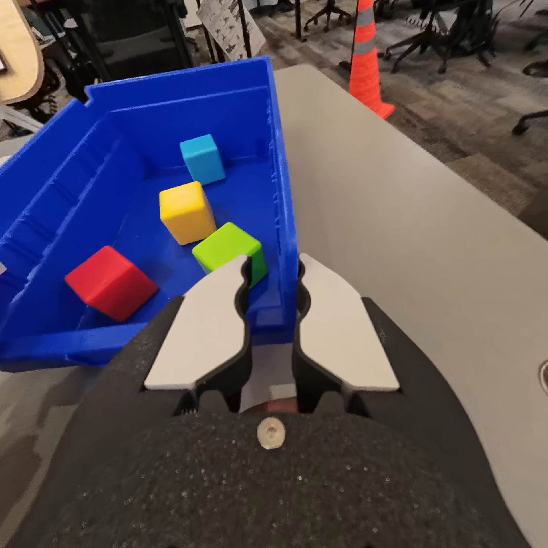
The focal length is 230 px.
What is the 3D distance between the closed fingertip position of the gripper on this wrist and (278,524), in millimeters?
117

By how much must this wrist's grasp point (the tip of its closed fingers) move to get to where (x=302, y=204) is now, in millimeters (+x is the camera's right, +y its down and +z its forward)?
(33, -69, 117)

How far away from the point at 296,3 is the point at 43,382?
4.657 metres

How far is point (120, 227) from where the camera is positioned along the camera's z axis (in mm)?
267

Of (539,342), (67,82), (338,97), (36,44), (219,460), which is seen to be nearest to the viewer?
(219,460)

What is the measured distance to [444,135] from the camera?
1.489 meters

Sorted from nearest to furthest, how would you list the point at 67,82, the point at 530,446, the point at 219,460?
the point at 219,460 → the point at 530,446 → the point at 67,82

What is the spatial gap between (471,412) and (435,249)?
0.125 meters

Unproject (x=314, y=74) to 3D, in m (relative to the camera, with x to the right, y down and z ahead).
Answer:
(0.085, -0.422, 0.485)

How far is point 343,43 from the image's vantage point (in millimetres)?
2856

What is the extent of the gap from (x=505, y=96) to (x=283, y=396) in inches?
102.21

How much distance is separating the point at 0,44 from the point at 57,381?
36.2 centimetres

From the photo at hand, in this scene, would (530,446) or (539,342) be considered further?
(539,342)

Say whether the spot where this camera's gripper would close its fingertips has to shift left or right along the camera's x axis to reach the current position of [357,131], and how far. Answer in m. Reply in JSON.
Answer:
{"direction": "right", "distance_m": 0.120}

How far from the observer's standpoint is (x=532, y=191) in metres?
1.130

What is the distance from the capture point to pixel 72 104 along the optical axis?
0.233m

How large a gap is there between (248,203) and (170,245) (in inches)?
3.89

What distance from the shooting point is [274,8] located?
434.3cm

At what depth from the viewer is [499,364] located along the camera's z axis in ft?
0.482

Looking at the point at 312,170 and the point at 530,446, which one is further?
the point at 312,170

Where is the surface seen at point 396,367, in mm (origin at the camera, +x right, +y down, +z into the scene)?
(36, 27, 67)

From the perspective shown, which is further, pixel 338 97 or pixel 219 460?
pixel 338 97

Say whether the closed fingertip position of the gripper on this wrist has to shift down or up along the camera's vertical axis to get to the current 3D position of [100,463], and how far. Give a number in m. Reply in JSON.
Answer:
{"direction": "down", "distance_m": 0.049}

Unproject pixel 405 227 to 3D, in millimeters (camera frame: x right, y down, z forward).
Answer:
(126, -45, 221)

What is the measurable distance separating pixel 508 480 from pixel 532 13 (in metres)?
4.599

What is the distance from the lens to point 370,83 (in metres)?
1.420

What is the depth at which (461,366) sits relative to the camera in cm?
14.9
